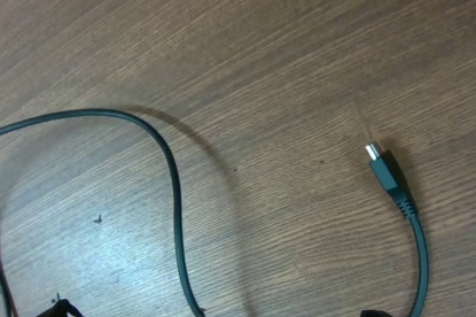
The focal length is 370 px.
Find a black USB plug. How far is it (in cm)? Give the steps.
Location: (387, 170)
Edge pixels: (371, 143), (412, 216)
Size in pixels = sqrt((412 - 371)^2 + (216 - 143)^2) = 84 px
Actual size: about 5.2 cm
Distance = focal length * actual size / size in pixels = 370 * 5.2 / 84 = 22.9 cm
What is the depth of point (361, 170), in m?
0.247
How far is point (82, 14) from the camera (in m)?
0.334
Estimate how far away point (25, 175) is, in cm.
35.5
